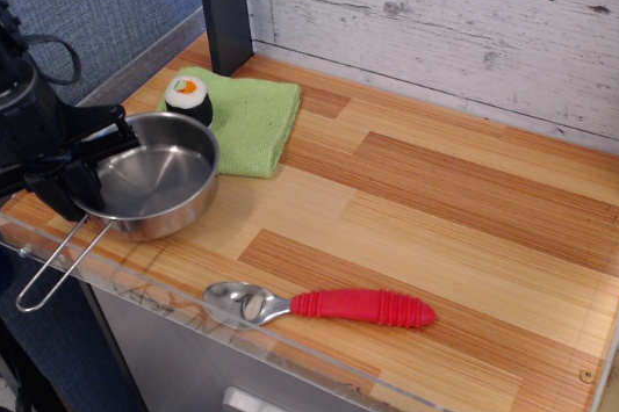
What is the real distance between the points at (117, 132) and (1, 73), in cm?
8.2
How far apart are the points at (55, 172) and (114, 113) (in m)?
0.06
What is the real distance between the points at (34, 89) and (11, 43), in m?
0.03
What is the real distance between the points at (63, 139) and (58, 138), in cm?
0.4
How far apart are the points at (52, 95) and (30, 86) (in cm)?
4.9
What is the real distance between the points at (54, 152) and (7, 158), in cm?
2.7
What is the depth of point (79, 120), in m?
0.42
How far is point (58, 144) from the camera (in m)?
0.41
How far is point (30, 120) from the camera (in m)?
0.39
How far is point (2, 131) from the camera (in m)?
0.39
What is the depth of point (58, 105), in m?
0.43
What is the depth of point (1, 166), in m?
0.41
